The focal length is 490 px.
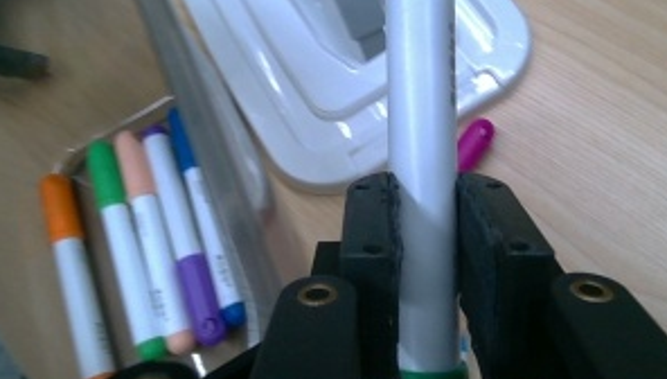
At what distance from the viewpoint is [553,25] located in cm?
27.6

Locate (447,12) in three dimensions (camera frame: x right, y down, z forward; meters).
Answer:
(0.025, -0.039, 0.105)

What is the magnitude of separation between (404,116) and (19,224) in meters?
0.31

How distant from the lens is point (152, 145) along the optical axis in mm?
295

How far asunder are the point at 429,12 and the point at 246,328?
0.656 feet

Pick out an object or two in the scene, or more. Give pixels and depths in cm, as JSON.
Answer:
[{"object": "green-capped white marker", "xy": [422, 134], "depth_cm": 10.0}, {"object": "pink marker", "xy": [476, 143], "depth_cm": 25.1}]

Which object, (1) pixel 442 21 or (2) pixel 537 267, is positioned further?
(1) pixel 442 21

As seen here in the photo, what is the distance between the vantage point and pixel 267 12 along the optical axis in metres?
0.32

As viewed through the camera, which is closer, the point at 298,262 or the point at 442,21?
the point at 442,21

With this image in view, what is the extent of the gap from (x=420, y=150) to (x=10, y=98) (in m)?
0.36

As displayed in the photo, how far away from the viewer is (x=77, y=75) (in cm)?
35.8

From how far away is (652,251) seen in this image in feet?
0.74

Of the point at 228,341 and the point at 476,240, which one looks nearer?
the point at 476,240

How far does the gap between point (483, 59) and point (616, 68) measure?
75 millimetres

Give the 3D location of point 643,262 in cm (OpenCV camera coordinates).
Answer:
(15.2, 3.6, 22.6)

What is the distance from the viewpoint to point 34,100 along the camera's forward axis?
0.36 m

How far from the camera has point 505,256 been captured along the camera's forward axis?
2.77 inches

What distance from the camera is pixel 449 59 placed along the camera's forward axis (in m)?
0.10
